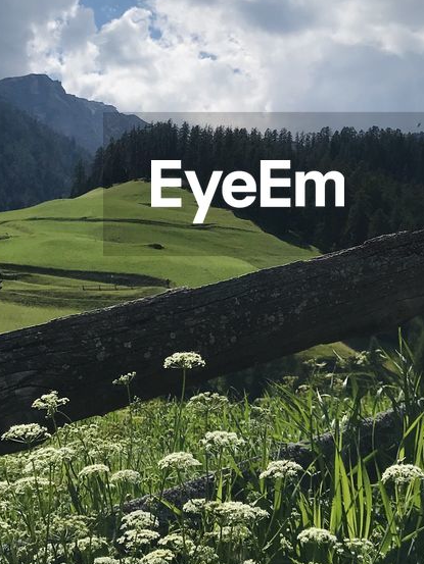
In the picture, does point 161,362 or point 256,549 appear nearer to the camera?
point 256,549

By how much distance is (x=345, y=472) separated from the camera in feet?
11.7

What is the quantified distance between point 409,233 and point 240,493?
65.3 inches

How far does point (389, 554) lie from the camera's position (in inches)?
113

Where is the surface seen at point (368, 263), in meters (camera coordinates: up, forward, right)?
(0.10, 4.28, 0.80)

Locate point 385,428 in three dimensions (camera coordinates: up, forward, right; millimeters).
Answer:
(-673, 3958, 806)

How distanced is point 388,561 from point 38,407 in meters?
1.57

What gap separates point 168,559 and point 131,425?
11.2 feet

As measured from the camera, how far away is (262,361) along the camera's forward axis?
4.15 m

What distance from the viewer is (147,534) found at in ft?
8.75

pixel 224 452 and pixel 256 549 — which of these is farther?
pixel 224 452

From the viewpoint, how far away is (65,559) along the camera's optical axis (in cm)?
291

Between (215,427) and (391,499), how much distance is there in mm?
1830

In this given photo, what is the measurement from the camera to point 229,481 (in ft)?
11.8

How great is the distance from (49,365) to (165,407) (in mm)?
3529

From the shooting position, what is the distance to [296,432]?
4.69 metres

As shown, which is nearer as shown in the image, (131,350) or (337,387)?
(131,350)

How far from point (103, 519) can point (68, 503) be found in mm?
491

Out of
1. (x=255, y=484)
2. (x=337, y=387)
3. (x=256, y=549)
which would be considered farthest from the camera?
(x=337, y=387)

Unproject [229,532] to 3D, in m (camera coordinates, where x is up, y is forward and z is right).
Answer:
(-0.72, 2.52, 0.05)

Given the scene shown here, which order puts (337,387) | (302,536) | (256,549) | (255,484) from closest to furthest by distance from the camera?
(302,536), (256,549), (255,484), (337,387)

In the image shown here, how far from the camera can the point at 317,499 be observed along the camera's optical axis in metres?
3.38

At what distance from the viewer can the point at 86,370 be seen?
380cm
